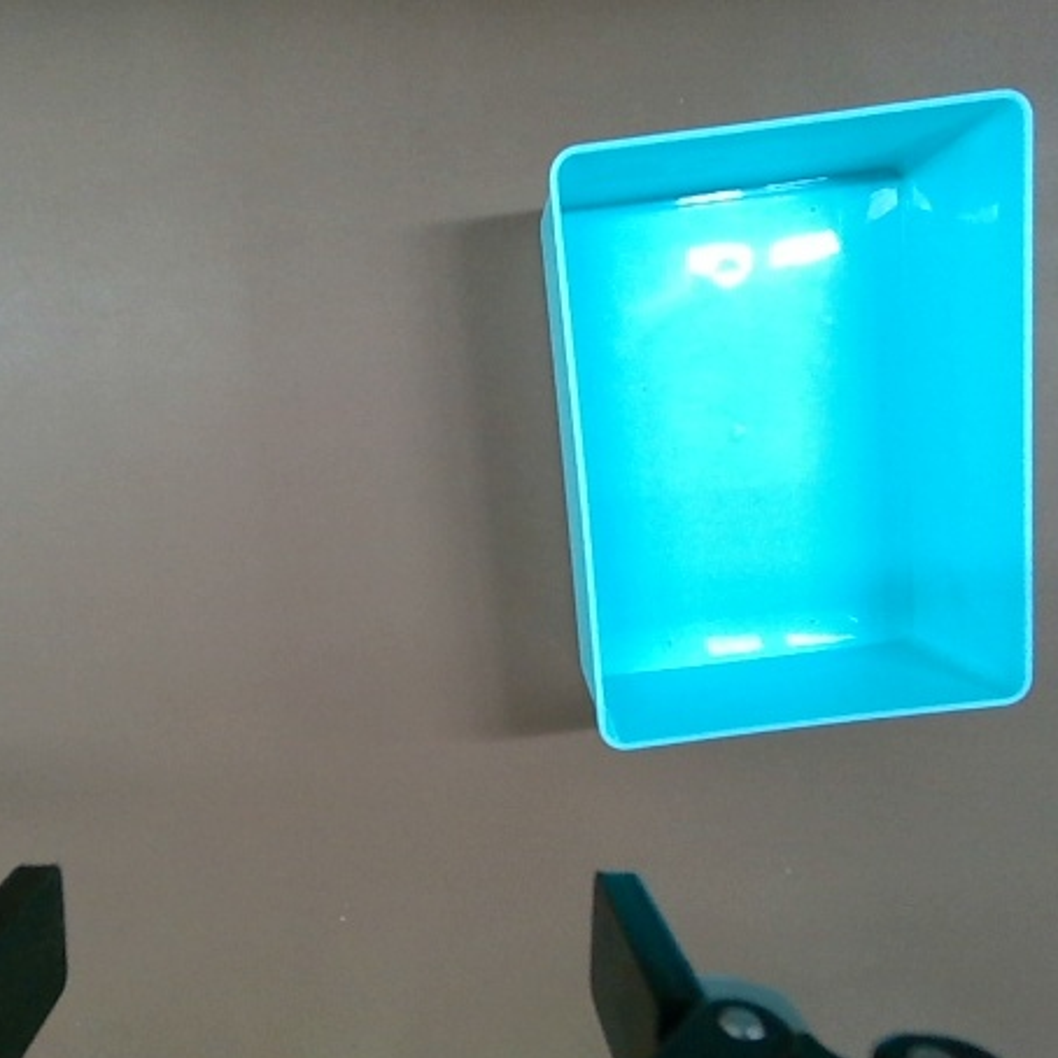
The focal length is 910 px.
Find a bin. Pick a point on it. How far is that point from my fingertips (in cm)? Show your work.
Where the fingertips would meet: pixel (338, 891), depth ≈ 16.4 cm
Bin: pixel (793, 420), depth ≈ 57.4 cm
Ahead = object depth − fingertip depth = 57.4 − 16.4 = 41.0 cm
Right of the fingertips ≈ 26.4 cm
Down from the fingertips ≈ -15.1 cm
Straight-line distance = √(ahead² + right² + down²) = √(41.0² + 26.4² + (-15.1)²) = 51.0 cm
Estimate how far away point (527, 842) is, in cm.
62.2
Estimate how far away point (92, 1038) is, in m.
0.649
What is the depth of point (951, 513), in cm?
54.0
